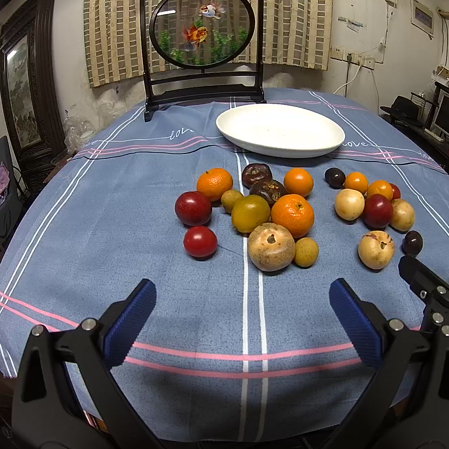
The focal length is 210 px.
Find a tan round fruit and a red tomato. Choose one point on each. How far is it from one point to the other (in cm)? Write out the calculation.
Tan round fruit: at (270, 246), depth ~ 18.3 cm
Red tomato: at (200, 241), depth ~ 19.3 cm
Difference across the image ~ 6.4 cm
Depth difference = 19.3 - 18.3 = 1.0 cm
Distance = sqrt(difference across the image**2 + depth difference**2) = sqrt(6.4**2 + 1.0**2) = 6.5 cm
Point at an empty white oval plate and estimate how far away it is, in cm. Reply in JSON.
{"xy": [280, 129], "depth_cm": 42.1}
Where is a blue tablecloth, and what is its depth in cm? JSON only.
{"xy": [103, 225], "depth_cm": 23.4}
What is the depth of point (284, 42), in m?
0.858
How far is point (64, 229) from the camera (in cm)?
22.5
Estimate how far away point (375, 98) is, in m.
1.100
